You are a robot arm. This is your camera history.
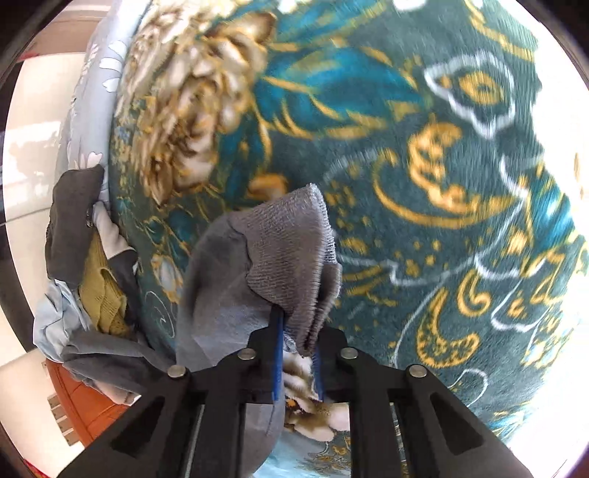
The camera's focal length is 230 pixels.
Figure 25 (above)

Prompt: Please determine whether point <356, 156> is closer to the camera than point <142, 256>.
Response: yes

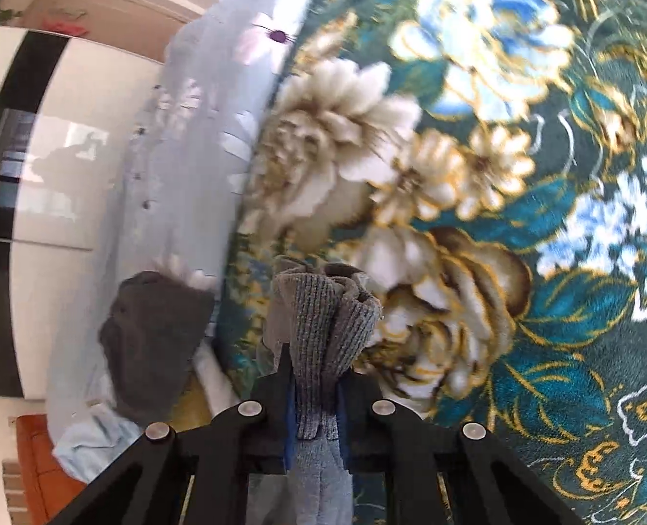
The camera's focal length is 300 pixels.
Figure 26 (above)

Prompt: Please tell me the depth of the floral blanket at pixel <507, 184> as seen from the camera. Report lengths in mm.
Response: 188

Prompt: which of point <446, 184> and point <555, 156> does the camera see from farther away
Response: point <446, 184>

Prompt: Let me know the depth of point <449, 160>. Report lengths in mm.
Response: 220

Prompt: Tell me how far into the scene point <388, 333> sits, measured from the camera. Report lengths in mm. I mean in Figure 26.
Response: 246

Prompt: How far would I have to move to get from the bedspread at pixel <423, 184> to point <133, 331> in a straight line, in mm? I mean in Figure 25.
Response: 505

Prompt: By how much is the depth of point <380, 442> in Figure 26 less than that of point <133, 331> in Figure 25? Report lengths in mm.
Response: 283

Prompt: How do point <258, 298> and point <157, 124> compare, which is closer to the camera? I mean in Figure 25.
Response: point <258, 298>

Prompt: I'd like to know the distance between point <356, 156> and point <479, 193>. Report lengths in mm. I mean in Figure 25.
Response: 72

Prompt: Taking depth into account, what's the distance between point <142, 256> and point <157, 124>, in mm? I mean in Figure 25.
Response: 184

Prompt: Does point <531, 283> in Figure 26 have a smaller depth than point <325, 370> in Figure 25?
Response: no

